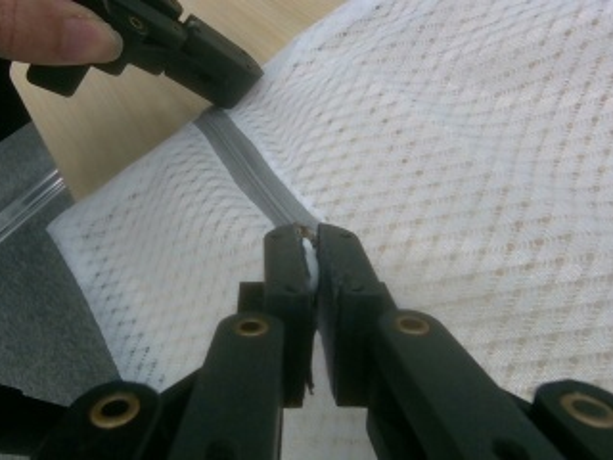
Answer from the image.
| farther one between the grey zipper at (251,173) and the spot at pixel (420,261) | the grey zipper at (251,173) |
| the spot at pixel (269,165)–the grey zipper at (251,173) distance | 0.3 inches |
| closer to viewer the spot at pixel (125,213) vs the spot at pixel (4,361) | the spot at pixel (125,213) |
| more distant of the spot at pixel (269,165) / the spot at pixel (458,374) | the spot at pixel (269,165) |
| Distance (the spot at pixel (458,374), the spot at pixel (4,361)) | 44.1 inches |
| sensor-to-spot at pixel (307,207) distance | 6.6 inches |
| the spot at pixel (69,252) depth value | 7.0 inches |
